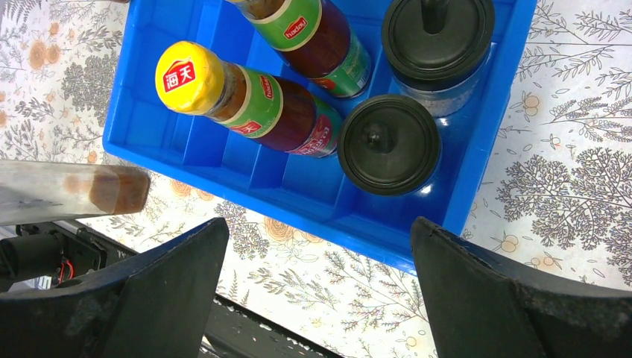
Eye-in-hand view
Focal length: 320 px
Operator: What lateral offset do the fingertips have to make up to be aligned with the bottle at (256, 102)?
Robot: Left: 3.4 centimeters
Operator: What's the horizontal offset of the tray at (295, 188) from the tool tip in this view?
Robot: Left: 2.4 centimeters
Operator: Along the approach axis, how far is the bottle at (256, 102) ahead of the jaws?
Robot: 6.5 centimeters
